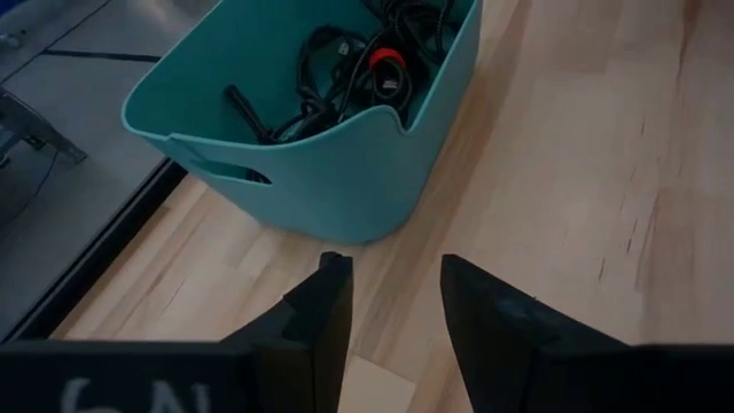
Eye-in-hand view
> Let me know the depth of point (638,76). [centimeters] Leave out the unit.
28.0
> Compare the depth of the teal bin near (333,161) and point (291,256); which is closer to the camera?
teal bin near (333,161)
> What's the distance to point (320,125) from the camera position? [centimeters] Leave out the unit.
29.4
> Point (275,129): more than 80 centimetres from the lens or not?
No.
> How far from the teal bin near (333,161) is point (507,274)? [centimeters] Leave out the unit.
12.5
